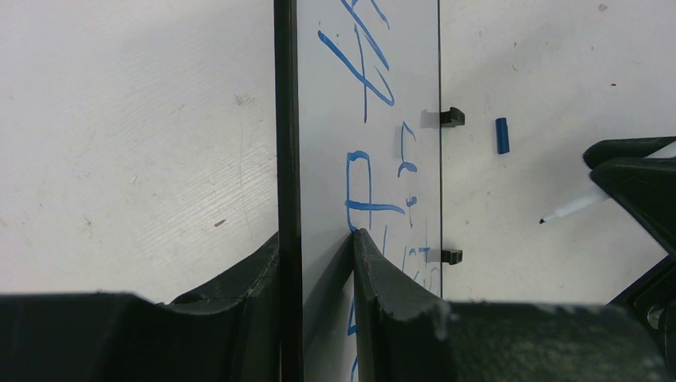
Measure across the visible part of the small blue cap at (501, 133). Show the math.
Physical size ≈ 4.0 cm
Opposite edges: (501, 117), (503, 152)
Apparent size = √((503 - 501)² + (152 - 117)²) = 35 px
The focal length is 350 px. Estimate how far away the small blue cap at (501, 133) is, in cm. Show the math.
Depth = focal length · physical size / apparent size = 350 · 4.0 / 35 = 40.0 cm
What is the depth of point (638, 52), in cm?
43.2
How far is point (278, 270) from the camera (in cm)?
9.8
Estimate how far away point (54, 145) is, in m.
0.327
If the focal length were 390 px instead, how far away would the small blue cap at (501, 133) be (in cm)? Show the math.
Depth = focal length · physical size / apparent size = 390 · 4.0 / 35 = 44.6 cm
